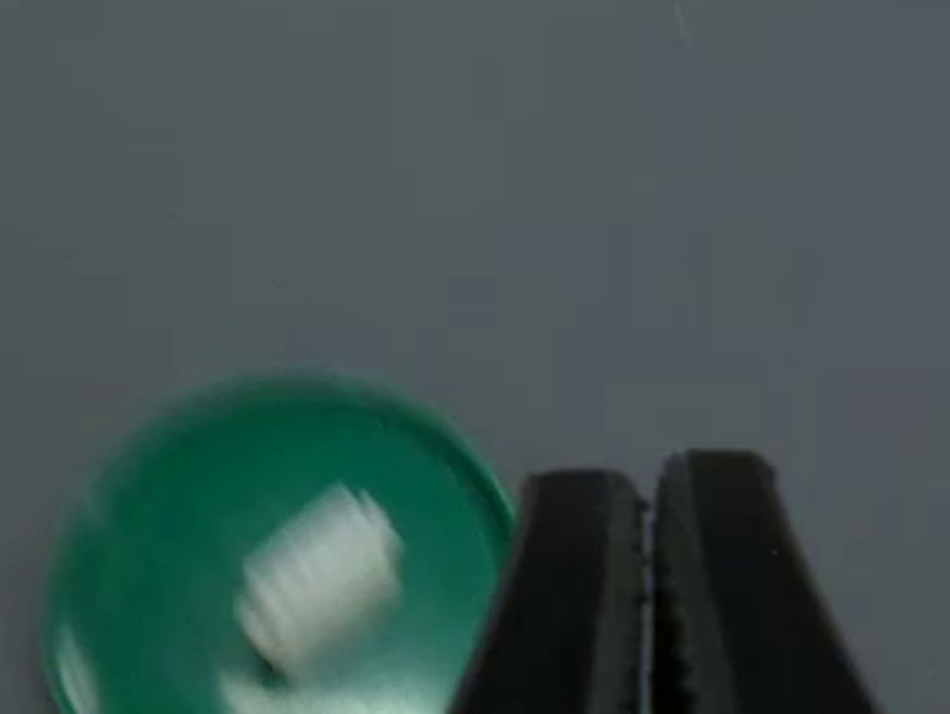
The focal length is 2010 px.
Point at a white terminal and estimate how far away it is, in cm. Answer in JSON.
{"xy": [317, 569], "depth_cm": 37.3}
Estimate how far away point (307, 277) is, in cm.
41.4
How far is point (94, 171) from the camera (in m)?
0.427
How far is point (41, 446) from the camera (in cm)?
39.0
